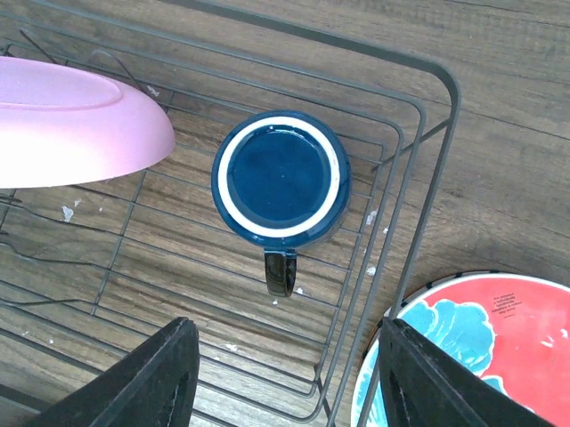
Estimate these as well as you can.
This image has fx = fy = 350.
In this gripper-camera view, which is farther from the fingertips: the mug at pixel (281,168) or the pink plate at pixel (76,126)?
The pink plate

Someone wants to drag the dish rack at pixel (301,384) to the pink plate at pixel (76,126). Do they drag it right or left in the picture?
Left

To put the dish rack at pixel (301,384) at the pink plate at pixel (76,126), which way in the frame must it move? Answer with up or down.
Up

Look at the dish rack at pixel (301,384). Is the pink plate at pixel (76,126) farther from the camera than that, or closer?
Closer

